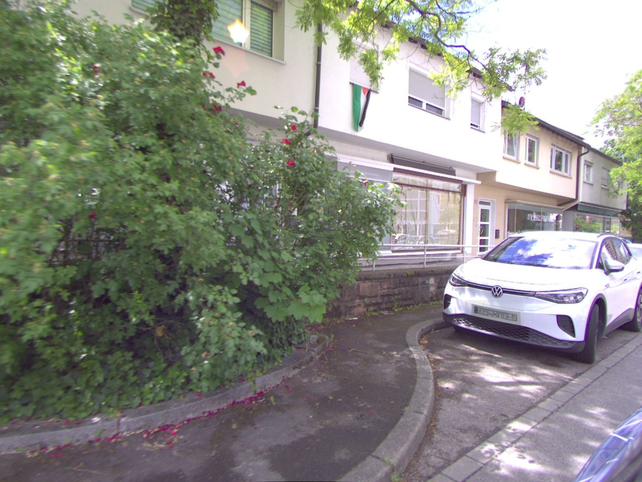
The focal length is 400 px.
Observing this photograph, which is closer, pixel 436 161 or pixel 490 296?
pixel 490 296

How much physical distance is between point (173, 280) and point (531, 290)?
4.29 meters

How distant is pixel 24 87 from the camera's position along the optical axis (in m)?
2.19

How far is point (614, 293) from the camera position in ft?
17.9

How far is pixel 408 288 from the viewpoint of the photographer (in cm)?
704

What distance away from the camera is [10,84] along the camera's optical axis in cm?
229

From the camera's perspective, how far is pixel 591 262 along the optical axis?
218 inches

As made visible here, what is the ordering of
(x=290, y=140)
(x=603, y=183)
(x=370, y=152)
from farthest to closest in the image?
(x=603, y=183)
(x=370, y=152)
(x=290, y=140)

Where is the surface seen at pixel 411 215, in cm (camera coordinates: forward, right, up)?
(1315, 292, 80)

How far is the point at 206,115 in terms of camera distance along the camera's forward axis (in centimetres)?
244

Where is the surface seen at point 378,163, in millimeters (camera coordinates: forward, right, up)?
(11776, 1664, 2199)

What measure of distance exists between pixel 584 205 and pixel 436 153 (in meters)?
16.2

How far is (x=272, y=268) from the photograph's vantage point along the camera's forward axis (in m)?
3.04

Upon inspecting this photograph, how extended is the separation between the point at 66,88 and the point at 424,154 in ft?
39.0

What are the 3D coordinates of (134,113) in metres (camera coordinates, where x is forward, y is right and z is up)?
(2.21, -1.06, 0.70)

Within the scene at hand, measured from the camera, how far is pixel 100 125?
7.84ft

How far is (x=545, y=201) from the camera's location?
67.3ft

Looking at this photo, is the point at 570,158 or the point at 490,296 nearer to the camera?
the point at 490,296

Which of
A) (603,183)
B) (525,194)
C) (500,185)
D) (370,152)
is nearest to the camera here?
(370,152)

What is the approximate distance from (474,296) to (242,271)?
3.82 metres

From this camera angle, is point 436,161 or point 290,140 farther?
point 436,161

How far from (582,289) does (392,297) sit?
2649 millimetres

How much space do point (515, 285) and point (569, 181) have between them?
65.5 ft
